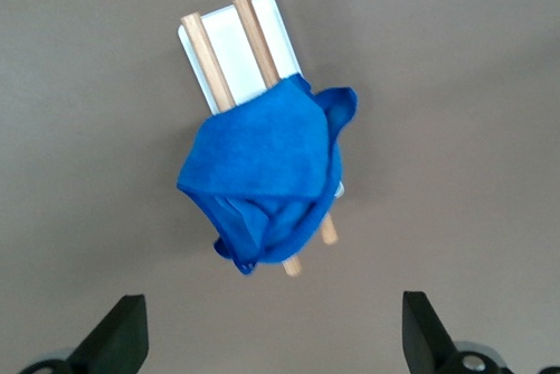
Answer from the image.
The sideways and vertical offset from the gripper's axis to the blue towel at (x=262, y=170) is 2.4 centimeters to the left and 1.9 centimeters up.
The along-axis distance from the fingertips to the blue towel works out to 18.9 centimeters.
